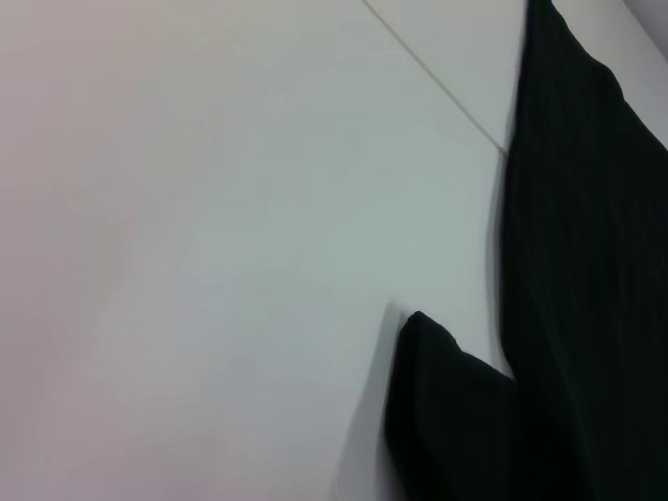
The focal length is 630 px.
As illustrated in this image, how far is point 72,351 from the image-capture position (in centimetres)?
15.4

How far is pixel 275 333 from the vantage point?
0.653ft

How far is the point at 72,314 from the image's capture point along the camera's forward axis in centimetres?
15.7

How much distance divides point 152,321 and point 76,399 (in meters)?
0.029

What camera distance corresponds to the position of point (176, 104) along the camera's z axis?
0.213 metres

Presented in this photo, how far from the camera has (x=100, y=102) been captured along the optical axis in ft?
0.628

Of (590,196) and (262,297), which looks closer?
(262,297)

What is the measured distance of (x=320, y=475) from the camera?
188mm

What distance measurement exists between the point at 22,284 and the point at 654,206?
50.0cm

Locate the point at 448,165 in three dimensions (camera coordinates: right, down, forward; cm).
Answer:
(6.2, -4.6, 32.6)

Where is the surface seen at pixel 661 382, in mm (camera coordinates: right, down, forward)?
(199, 76, 383)

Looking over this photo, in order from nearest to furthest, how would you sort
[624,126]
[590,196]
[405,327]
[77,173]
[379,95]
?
[77,173], [405,327], [379,95], [590,196], [624,126]

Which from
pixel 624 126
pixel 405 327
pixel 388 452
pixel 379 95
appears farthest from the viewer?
pixel 624 126

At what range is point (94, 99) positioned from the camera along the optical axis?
19.0 centimetres

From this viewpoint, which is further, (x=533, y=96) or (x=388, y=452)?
(x=533, y=96)

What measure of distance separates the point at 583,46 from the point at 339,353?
49.9 cm

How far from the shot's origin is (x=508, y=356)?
277mm

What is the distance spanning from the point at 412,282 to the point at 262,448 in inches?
4.25

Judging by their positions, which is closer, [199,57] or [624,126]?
[199,57]

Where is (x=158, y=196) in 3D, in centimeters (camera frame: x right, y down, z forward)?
(-5.0, -1.7, 19.1)

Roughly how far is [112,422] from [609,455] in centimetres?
24.0

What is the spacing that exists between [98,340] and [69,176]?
0.047 m

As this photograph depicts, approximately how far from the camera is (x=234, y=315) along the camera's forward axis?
7.53 inches
